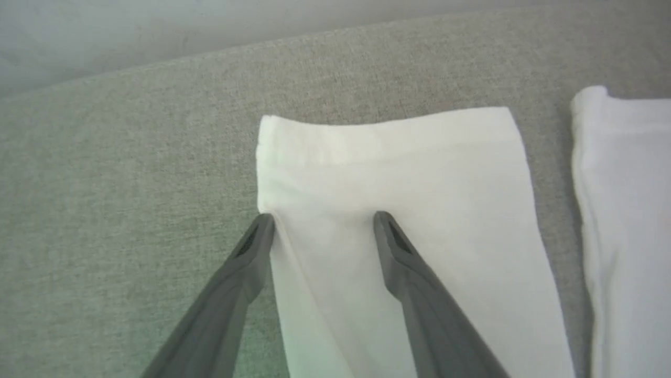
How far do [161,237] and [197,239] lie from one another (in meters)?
0.016

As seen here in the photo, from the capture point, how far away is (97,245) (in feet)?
0.366

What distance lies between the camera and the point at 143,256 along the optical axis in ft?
0.363

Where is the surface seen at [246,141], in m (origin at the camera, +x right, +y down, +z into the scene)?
(-0.042, -0.020, 0.125)

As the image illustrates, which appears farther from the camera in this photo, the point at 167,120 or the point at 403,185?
the point at 167,120

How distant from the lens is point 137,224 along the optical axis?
0.377 feet

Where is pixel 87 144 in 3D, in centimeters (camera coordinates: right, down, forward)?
(-12.4, -1.9, 12.6)

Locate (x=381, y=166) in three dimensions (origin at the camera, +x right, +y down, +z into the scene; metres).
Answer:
(0.021, -0.006, 0.111)

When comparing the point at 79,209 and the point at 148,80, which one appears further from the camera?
the point at 148,80

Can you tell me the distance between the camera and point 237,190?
120mm

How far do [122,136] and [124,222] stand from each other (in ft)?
0.148

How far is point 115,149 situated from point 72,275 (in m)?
0.060

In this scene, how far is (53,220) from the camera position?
11.4cm

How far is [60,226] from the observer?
0.372ft

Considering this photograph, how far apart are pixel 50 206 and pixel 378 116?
16.2 cm

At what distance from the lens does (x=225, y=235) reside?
0.113 m

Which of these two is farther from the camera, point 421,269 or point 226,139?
point 226,139

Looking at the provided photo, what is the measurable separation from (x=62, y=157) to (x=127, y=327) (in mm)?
90

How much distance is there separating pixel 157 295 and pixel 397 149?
11.9 cm

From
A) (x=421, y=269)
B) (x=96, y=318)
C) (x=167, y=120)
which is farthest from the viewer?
(x=167, y=120)

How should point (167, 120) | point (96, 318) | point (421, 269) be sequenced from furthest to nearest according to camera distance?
point (167, 120), point (96, 318), point (421, 269)

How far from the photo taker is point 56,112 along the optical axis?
133 mm

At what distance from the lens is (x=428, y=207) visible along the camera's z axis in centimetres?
10.6
